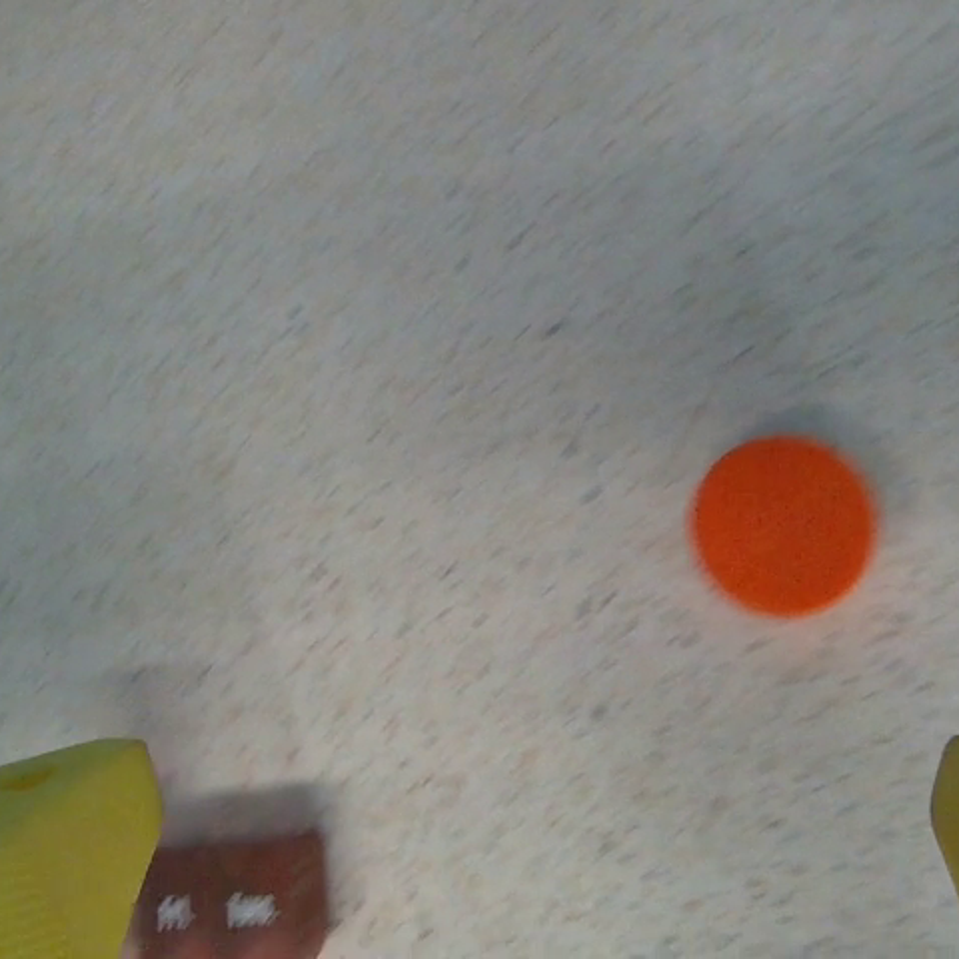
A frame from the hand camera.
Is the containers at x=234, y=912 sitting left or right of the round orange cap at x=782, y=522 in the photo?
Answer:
left
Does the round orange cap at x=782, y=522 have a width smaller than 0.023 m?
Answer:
no
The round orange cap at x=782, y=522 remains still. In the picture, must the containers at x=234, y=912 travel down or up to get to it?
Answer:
up
